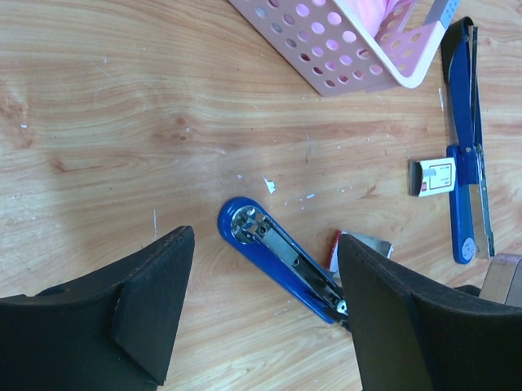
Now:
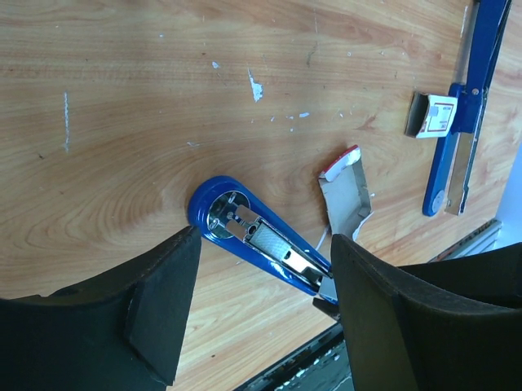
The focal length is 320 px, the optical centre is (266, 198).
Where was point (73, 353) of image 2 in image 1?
on the gripper
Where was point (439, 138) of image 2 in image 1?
[449, 192]
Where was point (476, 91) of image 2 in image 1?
[469, 149]
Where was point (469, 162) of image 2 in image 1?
[483, 209]
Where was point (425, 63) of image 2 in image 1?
[412, 137]
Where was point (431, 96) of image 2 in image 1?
[422, 162]
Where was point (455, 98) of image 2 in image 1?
[451, 158]
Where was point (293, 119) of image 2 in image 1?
[302, 200]
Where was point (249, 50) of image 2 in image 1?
[261, 163]
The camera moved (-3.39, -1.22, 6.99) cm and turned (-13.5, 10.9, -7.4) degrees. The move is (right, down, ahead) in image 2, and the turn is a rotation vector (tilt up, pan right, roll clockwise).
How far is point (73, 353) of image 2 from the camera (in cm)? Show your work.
In image 1: it moves with the camera, so can't triangulate
Depth by eye ≈ 5.8 cm
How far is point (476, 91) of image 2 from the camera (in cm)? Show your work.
In image 1: (469, 149)
Lens distortion: small
With the camera's turn undone = (469, 149) rotated by (13.5, -10.9, 7.4) degrees = (409, 99)
Parallax in x = 409 - 476 = -67 px
Pixels from centre = 409 - 266 = 143 px
Depth = (focal length · move right - pixels from centre · move ahead) / parallax = (320 · (-3.39) - 143 · 6.99) / (-67) = (-1084.8 - 999.57) / (-67) = -2084.37 / (-67) = 31.1 cm
